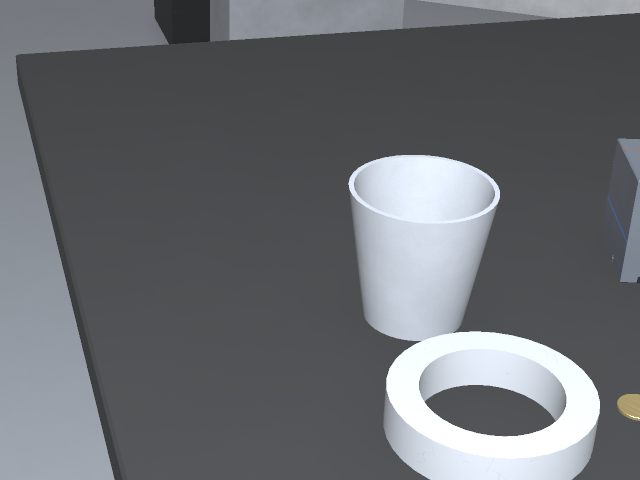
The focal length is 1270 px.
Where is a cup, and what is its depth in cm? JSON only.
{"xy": [419, 255], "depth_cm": 69.5}
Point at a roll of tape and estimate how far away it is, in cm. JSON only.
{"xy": [495, 368], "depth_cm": 69.2}
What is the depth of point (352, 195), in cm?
70.7
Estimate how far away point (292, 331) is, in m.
0.737
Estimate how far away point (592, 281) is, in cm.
80.1
